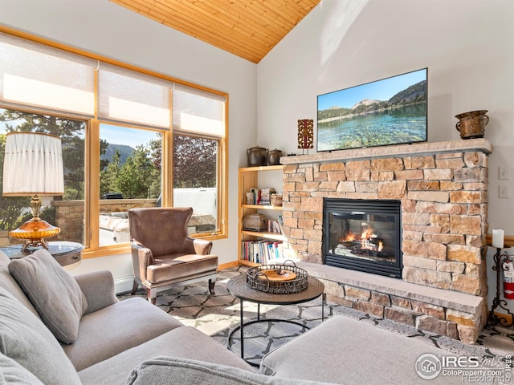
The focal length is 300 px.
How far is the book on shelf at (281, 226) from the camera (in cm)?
426.6
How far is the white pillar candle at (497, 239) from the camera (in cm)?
253.9
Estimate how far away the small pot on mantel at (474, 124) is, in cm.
263.9
